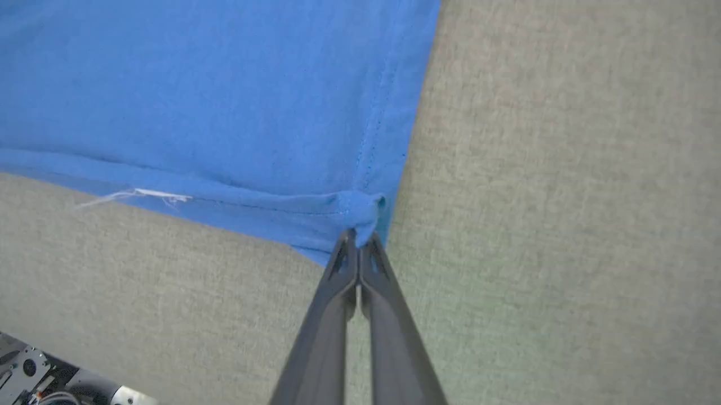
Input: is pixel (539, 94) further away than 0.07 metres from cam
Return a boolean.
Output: True
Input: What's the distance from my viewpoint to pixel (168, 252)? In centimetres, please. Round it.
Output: 13
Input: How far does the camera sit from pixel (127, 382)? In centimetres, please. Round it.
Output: 14
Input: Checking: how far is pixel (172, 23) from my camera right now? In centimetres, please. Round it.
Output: 12
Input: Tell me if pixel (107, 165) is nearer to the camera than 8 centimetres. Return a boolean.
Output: False
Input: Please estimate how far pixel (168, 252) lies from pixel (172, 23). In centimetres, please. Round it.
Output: 11
